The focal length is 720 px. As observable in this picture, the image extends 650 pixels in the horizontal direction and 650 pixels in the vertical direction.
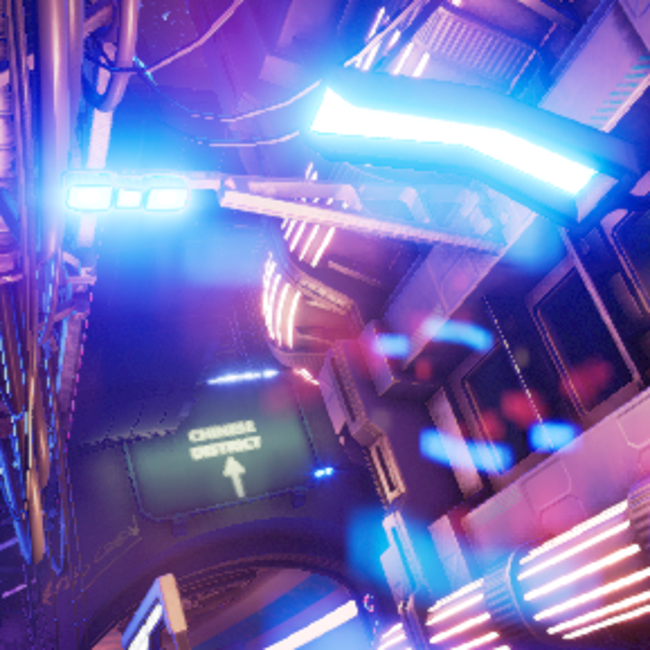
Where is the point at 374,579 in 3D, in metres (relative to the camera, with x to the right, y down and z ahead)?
(2.47, 12.15, 33.50)

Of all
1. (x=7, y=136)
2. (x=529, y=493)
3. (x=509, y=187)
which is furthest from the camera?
(x=7, y=136)

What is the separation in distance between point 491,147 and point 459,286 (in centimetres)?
375

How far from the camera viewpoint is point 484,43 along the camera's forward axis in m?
5.99

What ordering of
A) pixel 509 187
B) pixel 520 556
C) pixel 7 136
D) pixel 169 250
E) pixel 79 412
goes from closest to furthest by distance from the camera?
pixel 509 187 → pixel 520 556 → pixel 7 136 → pixel 169 250 → pixel 79 412

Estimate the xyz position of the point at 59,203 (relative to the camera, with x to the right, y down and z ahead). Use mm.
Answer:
(-1944, -891, 6093)

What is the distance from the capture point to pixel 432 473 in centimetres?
755

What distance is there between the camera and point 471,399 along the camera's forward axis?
756cm

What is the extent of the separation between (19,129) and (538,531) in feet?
16.5

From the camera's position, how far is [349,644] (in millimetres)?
37463

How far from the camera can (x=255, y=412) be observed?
3276cm

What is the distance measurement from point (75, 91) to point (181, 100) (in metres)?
9.60

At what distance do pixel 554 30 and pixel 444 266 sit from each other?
87.3 inches

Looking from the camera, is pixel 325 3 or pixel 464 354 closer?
pixel 464 354

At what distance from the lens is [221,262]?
20.5 metres

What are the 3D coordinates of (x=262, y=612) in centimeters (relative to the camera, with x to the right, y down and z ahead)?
(-340, 1680, 4189)

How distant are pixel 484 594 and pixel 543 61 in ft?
14.5

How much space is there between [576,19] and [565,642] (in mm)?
4891

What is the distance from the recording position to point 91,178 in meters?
4.83

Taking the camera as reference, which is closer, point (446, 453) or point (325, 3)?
point (446, 453)

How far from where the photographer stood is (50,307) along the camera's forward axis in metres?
9.37

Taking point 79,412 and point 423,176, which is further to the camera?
point 79,412

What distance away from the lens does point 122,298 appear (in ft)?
67.9
